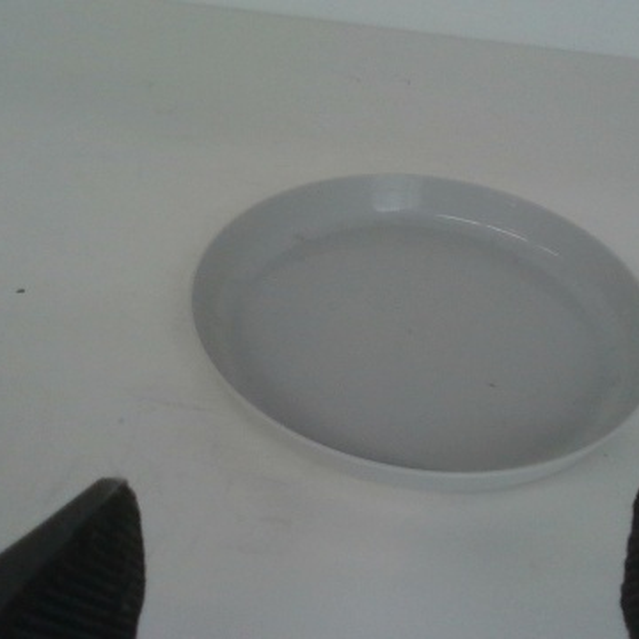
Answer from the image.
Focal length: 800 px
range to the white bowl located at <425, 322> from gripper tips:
22 cm
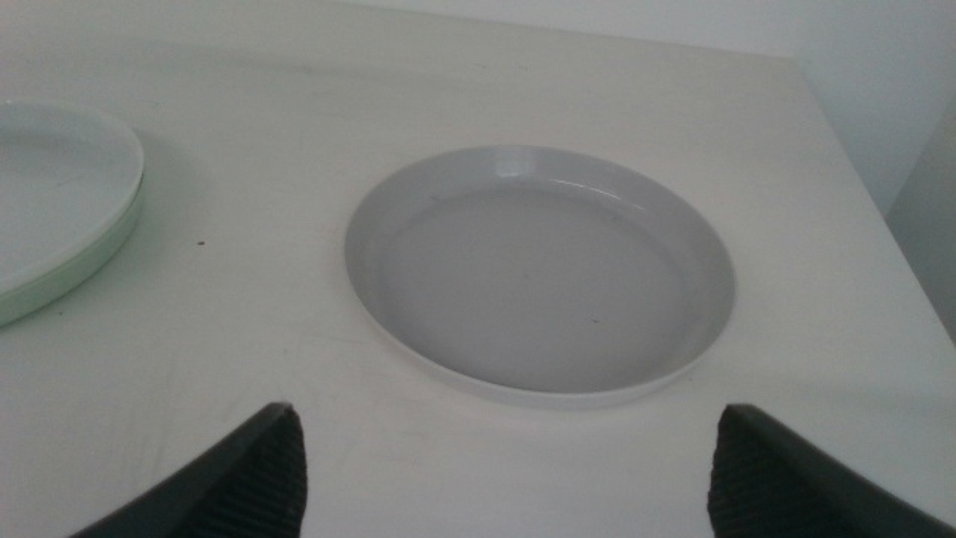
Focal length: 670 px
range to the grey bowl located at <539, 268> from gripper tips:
22 cm
